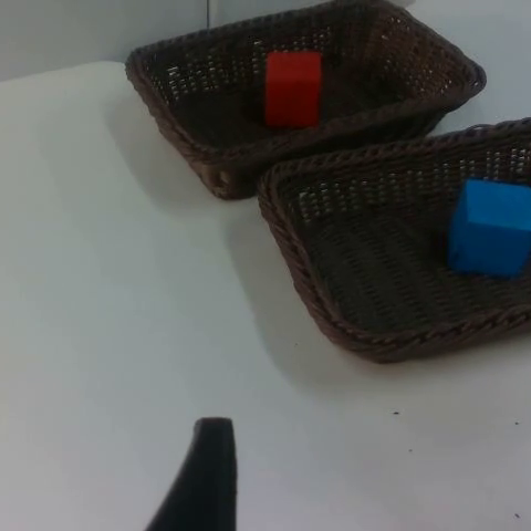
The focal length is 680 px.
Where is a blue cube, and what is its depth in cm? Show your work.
Pixel: (492, 227)
Opposite edges: (489, 274), (499, 182)
Size in the image = √((499 − 489)² + (274 − 182)²) = 93 px
Physical size ≈ 6.9 cm
Depth = focal length × physical size / size in the image = 680 × 6.9 / 93 = 50.5 cm
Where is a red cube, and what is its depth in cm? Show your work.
Pixel: (292, 87)
Opposite edges: (266, 89), (320, 89)
Size in the image = 320 − 266 = 54 px
Physical size ≈ 4.8 cm
Depth = focal length × physical size / size in the image = 680 × 4.8 / 54 = 60.4 cm
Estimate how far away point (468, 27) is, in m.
0.80
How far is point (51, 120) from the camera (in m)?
0.69
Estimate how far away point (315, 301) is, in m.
0.44
